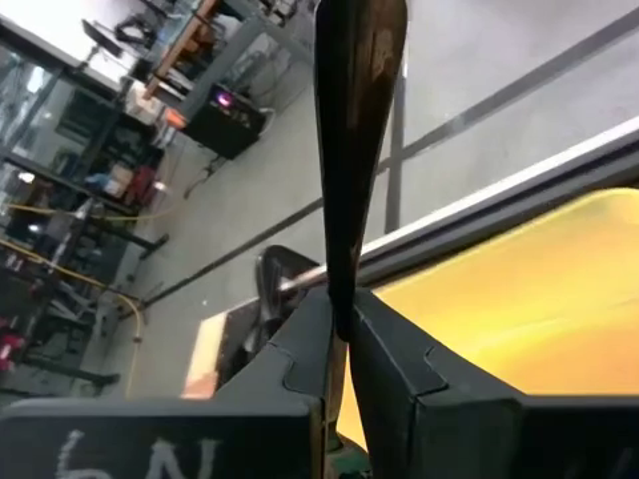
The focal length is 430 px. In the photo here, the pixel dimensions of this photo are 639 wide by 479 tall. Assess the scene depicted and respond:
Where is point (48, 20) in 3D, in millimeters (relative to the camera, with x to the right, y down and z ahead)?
(-2431, -1966, 3773)

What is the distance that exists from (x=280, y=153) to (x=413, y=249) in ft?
8.567

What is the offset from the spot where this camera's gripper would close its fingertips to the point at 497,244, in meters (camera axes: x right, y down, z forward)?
(0.064, -0.016, 0.067)

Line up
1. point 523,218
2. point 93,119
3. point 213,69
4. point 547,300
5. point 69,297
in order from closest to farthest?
point 547,300
point 523,218
point 213,69
point 69,297
point 93,119

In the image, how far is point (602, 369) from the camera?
0.614ft

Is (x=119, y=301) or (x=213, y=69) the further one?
(x=119, y=301)

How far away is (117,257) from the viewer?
4.286 metres

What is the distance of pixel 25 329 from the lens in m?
3.139

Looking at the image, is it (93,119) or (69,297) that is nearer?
(69,297)

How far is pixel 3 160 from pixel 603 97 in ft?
14.794

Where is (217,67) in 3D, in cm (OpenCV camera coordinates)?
(-74.2, -125.6, 312.5)

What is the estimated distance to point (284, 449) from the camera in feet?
0.113

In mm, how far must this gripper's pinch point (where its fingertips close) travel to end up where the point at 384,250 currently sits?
200

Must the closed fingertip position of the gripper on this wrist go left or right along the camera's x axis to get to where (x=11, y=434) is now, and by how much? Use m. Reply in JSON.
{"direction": "left", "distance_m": 0.031}

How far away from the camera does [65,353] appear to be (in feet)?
12.903

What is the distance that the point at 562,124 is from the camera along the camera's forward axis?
4.142 feet

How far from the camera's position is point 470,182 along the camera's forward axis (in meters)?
1.442

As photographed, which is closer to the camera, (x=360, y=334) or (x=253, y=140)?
(x=360, y=334)

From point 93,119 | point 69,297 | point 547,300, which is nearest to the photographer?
point 547,300

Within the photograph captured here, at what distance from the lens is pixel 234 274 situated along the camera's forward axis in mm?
2587

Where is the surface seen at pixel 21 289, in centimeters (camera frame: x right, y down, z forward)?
(-227.8, 38.2, 323.1)

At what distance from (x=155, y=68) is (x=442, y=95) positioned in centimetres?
240.2

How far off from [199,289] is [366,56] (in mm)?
3002

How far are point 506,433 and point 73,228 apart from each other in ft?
13.945

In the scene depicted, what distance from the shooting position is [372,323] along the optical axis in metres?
0.085

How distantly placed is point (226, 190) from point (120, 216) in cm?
176.5

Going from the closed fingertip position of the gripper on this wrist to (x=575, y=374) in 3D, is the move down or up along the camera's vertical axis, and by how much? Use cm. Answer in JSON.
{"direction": "down", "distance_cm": 4.2}
